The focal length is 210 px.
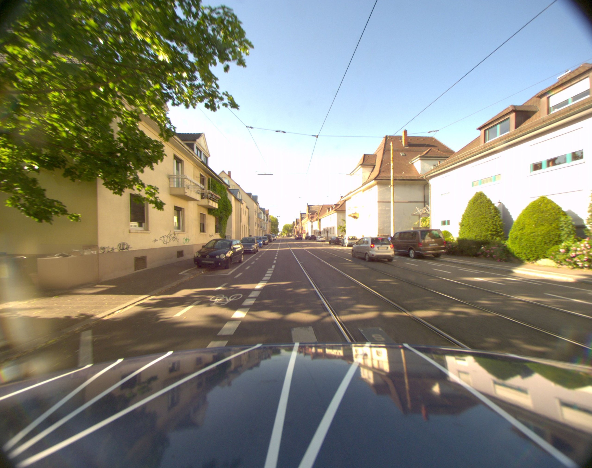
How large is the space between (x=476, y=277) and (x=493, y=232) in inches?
265

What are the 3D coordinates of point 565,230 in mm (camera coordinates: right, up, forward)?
(12177, 133, 9430)

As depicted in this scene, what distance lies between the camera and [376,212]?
1086 inches

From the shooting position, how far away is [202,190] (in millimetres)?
17226

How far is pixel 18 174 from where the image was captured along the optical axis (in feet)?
18.6

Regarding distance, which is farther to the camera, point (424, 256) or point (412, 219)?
point (412, 219)

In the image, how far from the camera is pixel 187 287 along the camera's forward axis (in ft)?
24.5

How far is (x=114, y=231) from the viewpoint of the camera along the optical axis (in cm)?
800

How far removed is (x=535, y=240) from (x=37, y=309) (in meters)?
18.3

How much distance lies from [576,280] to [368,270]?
22.9ft

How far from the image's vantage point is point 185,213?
1371 cm

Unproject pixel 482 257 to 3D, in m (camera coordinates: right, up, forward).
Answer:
(11.24, -1.42, 12.60)

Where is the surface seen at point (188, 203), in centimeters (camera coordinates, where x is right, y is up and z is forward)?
(-715, 199, 1409)

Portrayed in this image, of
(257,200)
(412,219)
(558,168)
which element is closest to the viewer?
(558,168)

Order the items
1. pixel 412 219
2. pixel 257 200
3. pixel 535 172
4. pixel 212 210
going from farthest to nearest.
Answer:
pixel 257 200
pixel 412 219
pixel 212 210
pixel 535 172

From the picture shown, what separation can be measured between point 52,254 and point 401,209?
98.4 feet

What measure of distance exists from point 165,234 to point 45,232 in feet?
15.0

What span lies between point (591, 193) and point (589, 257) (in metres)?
3.16

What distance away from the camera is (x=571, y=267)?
28.2 ft

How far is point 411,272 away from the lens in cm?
912

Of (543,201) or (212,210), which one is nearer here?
(543,201)

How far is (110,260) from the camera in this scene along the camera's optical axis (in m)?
7.73
